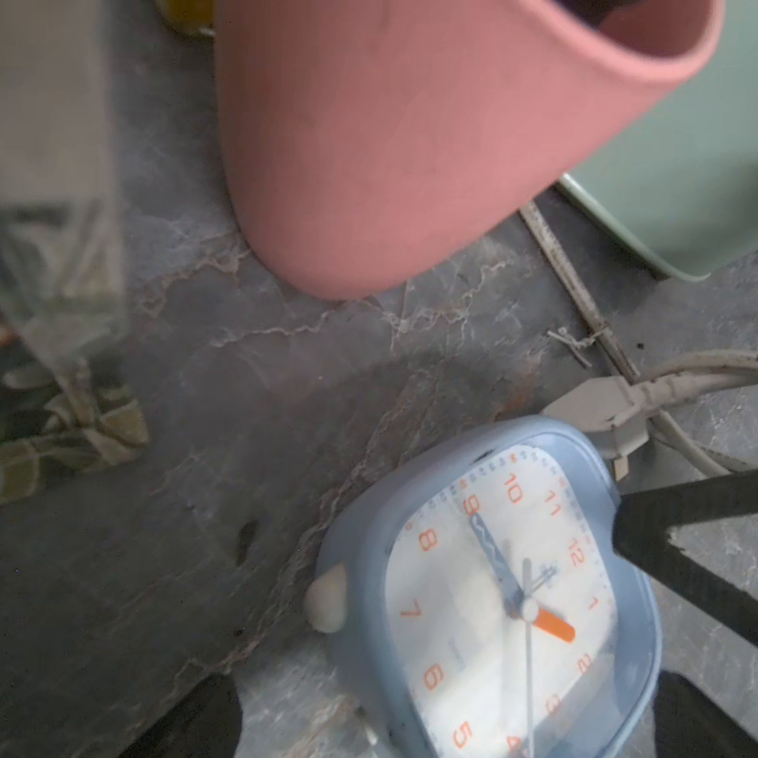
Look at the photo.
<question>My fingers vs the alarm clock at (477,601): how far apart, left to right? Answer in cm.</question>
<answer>0.8 centimetres right.</answer>
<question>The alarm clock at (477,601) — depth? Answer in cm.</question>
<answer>12.7 centimetres.</answer>
